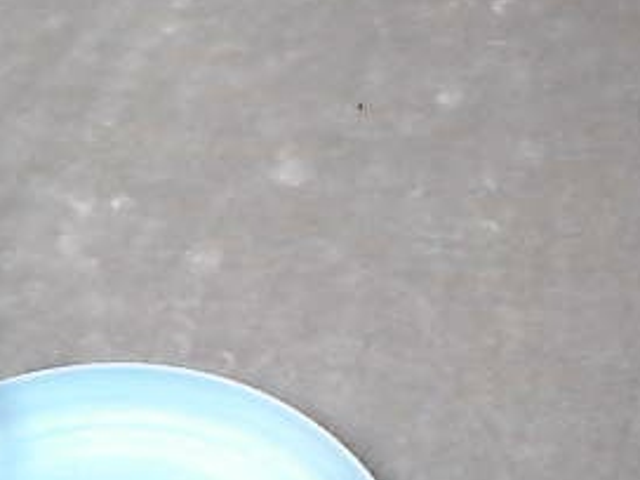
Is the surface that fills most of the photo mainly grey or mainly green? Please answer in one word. Grey
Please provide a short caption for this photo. Partial view of a dish on a mottled surface
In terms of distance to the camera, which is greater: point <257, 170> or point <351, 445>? Point <257, 170> is farther.
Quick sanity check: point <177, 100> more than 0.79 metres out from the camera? No.
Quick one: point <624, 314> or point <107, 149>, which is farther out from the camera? Point <107, 149> is the more distant one.
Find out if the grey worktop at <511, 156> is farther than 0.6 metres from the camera No.
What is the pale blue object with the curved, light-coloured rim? It appears to be a round dish, such as a plate or a shallow bowl.
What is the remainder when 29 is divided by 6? The remainder is 5
